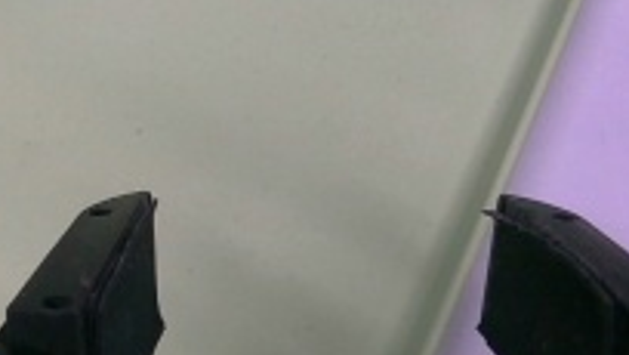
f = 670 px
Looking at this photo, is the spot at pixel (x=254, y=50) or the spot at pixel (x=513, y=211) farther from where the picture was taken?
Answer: The spot at pixel (x=254, y=50)
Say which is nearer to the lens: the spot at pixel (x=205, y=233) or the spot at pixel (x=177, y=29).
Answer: The spot at pixel (x=205, y=233)
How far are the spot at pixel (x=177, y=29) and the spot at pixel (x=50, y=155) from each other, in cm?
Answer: 5.0 centimeters
